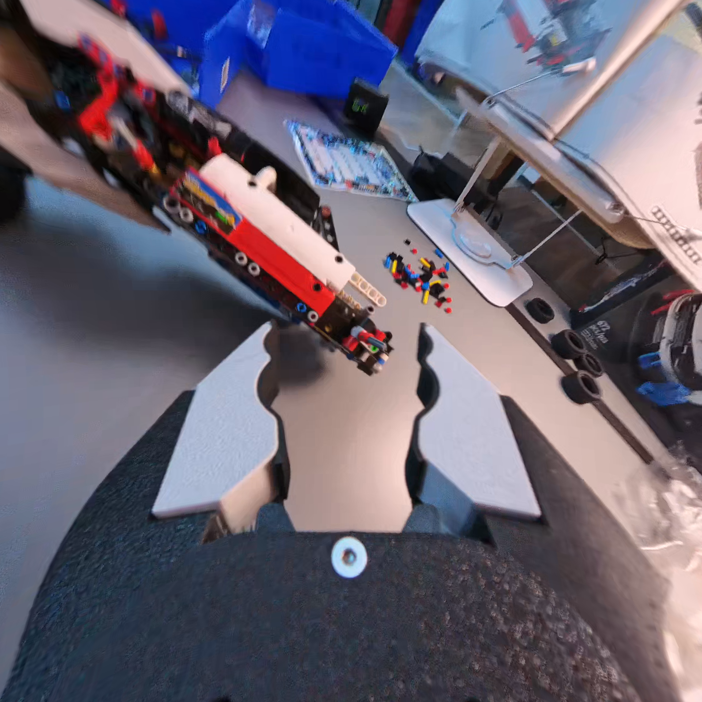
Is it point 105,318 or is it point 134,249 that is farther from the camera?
point 134,249

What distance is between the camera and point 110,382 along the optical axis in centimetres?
19.8

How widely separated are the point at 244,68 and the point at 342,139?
0.209 metres

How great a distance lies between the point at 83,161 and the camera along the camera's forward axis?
0.529 ft

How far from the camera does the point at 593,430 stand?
382mm

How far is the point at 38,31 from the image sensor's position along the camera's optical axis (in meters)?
0.145

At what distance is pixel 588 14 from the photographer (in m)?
0.302

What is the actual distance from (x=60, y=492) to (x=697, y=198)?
0.586 meters

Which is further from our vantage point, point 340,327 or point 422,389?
point 340,327

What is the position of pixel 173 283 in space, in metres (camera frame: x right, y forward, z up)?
(-0.153, 0.254, 0.059)

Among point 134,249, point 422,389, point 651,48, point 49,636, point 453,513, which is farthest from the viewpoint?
point 651,48

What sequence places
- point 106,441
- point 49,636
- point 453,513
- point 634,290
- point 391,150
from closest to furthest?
point 49,636, point 453,513, point 106,441, point 634,290, point 391,150

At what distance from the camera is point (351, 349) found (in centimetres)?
19.7

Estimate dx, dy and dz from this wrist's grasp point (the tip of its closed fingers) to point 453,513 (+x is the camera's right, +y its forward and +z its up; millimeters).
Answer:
(23, -86, -51)

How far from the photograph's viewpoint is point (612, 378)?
1.519ft

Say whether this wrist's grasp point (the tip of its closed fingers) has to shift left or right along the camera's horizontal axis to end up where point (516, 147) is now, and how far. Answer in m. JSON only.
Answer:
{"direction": "right", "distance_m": 0.207}

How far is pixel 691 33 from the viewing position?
0.914 feet

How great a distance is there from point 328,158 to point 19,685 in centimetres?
55.6

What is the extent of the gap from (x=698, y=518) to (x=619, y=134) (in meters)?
0.417

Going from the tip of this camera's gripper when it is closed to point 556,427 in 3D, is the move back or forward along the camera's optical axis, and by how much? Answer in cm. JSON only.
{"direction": "forward", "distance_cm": 20.3}

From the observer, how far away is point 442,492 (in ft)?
0.223

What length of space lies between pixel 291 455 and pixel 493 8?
535 millimetres

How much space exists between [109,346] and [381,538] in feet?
0.786

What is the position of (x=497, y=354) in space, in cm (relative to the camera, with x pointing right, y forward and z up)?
(19.0, 38.2, -0.4)

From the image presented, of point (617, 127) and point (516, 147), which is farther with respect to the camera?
point (516, 147)

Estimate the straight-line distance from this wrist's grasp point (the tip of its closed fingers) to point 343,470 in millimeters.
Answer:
133

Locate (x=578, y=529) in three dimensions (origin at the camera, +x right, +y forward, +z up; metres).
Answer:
(0.044, 0.057, -0.035)
